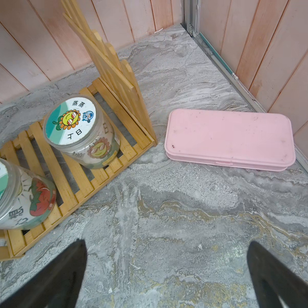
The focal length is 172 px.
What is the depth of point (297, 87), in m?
0.299
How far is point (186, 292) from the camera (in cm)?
23.8
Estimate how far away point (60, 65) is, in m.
0.446
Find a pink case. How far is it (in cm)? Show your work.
Position in the image: (228, 138)
Edge pixels: (166, 133), (294, 144)
Span in the image = sqrt((294 - 166)**2 + (144 - 133)**2) = 128 px
Real span ~ 20.6 cm
Distance from the camera = focal length * real span / span in the image = 172 * 20.6 / 128 = 27.7 cm
